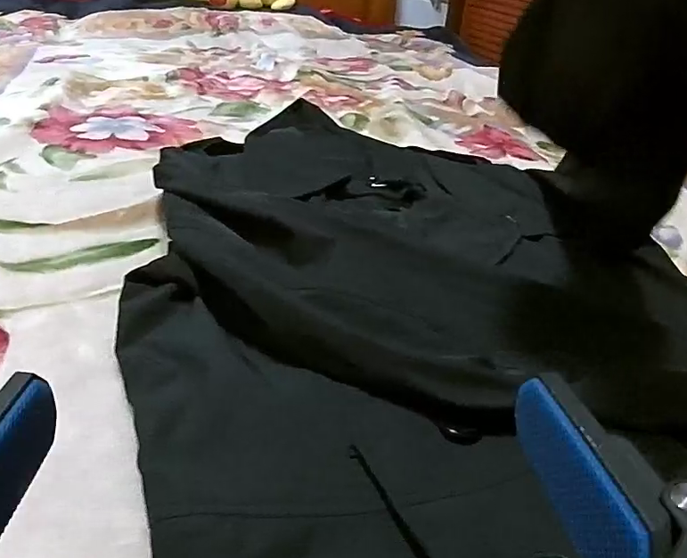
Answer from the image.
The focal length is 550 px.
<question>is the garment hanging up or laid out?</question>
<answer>laid out flat</answer>
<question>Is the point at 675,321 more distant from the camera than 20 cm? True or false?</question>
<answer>True.</answer>
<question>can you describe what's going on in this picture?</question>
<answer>A dark garment is spread over a bedcover with a floral print, with some folds and a button showing. Two gripper jaws poke in at the bottom, and a dark, blurry shape blocks the upper right. Something with brown slats is partly visible at the top.</answer>
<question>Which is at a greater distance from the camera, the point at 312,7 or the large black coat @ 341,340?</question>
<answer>The point at 312,7.</answer>
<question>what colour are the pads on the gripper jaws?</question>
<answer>The gripper pads are blue.</answer>
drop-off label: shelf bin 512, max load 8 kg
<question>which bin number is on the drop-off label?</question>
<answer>bin 512</answer>
